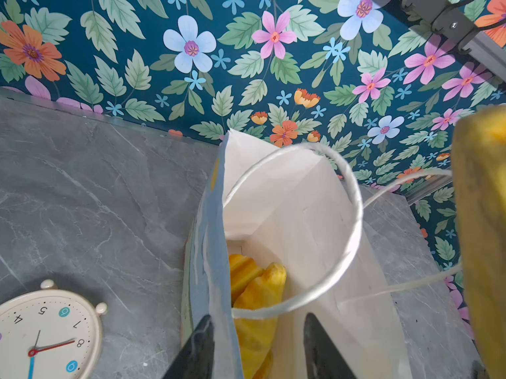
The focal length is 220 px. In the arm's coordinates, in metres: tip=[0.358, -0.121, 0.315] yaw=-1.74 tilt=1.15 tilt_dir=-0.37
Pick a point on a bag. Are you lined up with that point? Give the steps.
Bag: at (296, 205)
Where the gripper would land, going straight down: (231, 339)
Error right in the picture ≈ 0.092 m
Error up in the picture ≈ 0.146 m
Picture right, in the arm's axes = (cos(yaw), sin(yaw)) = (cos(-1.74), sin(-1.74)) = (-0.168, -0.986)
Picture up, in the arm's axes = (-sin(yaw), cos(yaw)) = (0.986, -0.168)
Move = error right × picture right + error up × picture up = 0.092 × (-0.168, -0.986) + 0.146 × (0.986, -0.168) = (0.129, -0.115) m
New position = tip + move = (0.358, -0.121) + (0.129, -0.115) = (0.487, -0.236) m
Length of the move = √(0.129² + (-0.115)²) = 0.173 m
Lined up (within 0.02 m)? 0.173 ≥ 0.02, so no
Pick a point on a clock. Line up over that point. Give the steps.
Clock: at (29, 349)
Where the gripper would land, going straight down: (231, 339)
Error right in the picture ≈ -0.154 m
Error up in the picture ≈ 0.009 m (as if seen from straight overhead; perspective puts the point's pixel below the landing spot)
Picture right, in the arm's axes = (cos(yaw), sin(yaw)) = (cos(-1.74), sin(-1.74)) = (-0.168, -0.986)
Picture up, in the arm's axes = (-sin(yaw), cos(yaw)) = (0.986, -0.168)
Move = error right × picture right + error up × picture up = -0.154 × (-0.168, -0.986) + 0.009 × (0.986, -0.168) = (0.035, 0.150) m
New position = tip + move = (0.358, -0.121) + (0.035, 0.150) = (0.393, 0.029) m
Length of the move = √(0.035² + 0.150²) = 0.154 m
Already lined up (within 0.02 m)? 0.154 ≥ 0.02, so no
